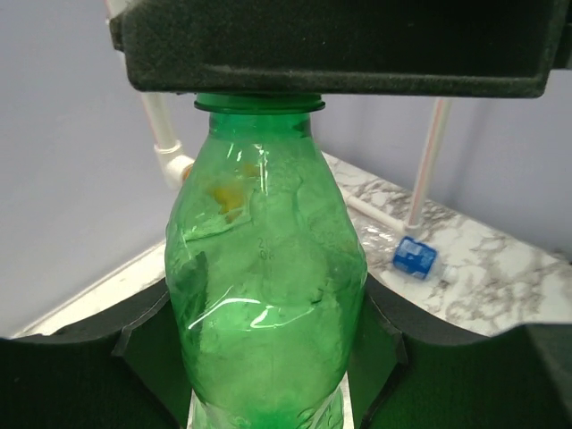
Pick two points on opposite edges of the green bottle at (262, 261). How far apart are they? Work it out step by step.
Physical size ≈ 5.5 cm
Opposite edges: (165, 261), (365, 261)
Size in the image = 365 − 165 = 200 px
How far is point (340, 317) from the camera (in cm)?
9.2
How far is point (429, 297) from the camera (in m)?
0.648
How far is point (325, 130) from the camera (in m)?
1.027
